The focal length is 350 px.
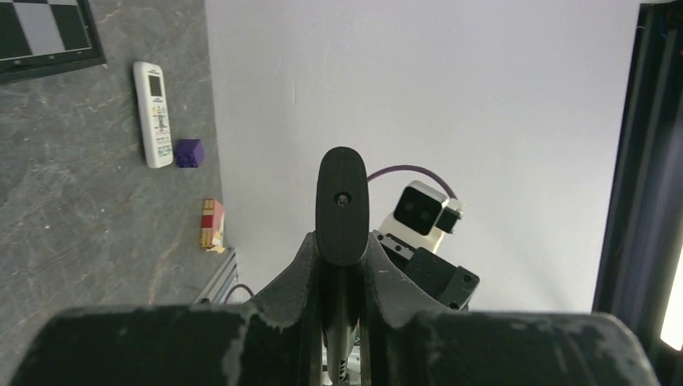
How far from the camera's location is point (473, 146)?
80.2cm

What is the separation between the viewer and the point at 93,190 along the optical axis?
14.00 inches

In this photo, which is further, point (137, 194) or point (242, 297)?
point (242, 297)

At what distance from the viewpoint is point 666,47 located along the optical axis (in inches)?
73.71

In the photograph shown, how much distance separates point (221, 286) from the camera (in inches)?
29.20

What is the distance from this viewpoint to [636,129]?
2.037 m

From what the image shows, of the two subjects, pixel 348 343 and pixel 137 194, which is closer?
pixel 348 343

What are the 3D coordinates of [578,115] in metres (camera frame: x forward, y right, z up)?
(0.789, 0.530, 0.180)

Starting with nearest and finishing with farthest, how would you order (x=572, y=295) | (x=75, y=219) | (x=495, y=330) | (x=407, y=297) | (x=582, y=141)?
(x=495, y=330) → (x=407, y=297) → (x=75, y=219) → (x=582, y=141) → (x=572, y=295)

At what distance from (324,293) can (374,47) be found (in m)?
0.734

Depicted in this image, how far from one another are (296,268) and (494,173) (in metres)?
0.809

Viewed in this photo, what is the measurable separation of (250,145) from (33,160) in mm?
506

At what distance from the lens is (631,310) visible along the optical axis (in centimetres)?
210.7

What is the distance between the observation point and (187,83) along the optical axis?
593mm

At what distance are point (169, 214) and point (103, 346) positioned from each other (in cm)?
54.8

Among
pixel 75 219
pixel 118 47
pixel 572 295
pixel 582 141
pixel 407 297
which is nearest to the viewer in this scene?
pixel 407 297

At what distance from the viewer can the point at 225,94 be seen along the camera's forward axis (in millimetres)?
752

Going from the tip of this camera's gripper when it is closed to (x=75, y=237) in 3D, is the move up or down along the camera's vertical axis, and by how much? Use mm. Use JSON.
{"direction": "down", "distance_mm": 23}

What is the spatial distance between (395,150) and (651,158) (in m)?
1.993

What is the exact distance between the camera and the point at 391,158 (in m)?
0.806

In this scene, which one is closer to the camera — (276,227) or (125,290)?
(125,290)

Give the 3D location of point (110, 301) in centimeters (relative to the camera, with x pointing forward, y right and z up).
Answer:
(38.0, -26.1, -11.8)

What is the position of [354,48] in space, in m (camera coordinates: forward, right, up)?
(0.746, 0.017, 0.313)

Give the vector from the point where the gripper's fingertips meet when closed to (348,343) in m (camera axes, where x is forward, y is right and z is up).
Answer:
(-0.034, 0.002, -0.031)

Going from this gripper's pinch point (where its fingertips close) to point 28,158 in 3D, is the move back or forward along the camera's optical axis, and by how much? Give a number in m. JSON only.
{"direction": "forward", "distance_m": 0.133}

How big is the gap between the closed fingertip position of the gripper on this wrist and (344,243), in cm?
5.5

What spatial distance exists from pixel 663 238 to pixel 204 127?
2.386 meters
